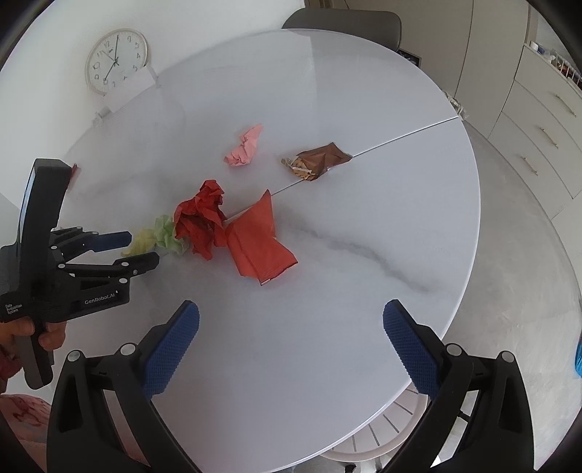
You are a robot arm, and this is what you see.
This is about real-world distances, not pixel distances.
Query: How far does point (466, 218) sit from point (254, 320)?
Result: 9.1 inches.
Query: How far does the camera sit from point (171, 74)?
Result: 20.5 inches.
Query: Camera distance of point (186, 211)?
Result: 7.2 inches.
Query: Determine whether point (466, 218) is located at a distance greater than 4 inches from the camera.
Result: Yes.
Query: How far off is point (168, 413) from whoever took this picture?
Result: 5.8 inches.
